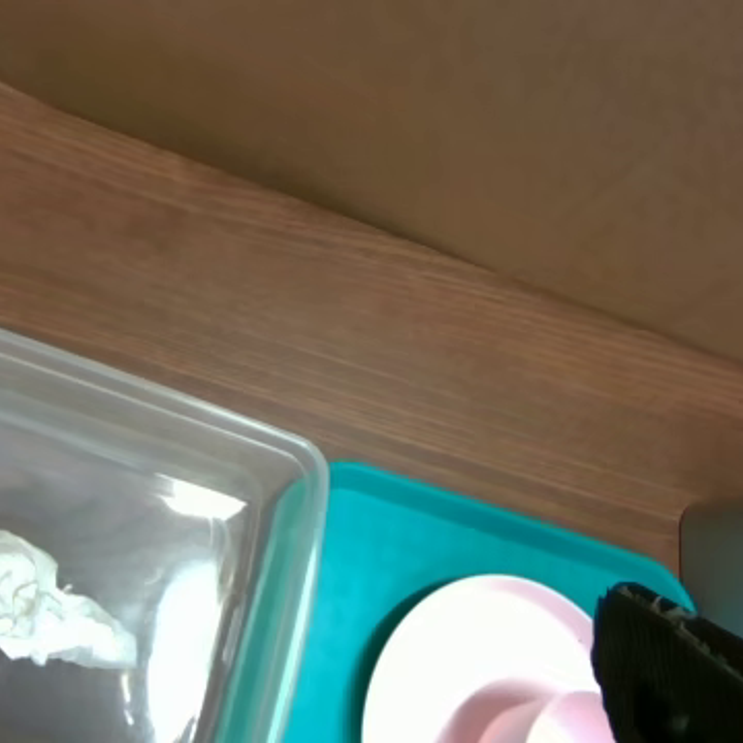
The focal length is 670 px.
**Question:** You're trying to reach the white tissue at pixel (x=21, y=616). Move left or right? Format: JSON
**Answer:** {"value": "left"}

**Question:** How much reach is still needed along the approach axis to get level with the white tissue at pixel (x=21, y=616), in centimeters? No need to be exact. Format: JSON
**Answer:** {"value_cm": 16}

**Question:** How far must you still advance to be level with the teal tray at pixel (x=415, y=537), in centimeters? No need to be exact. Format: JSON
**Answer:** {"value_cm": 27}

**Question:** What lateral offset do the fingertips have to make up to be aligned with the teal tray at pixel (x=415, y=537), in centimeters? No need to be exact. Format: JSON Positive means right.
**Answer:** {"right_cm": 9}

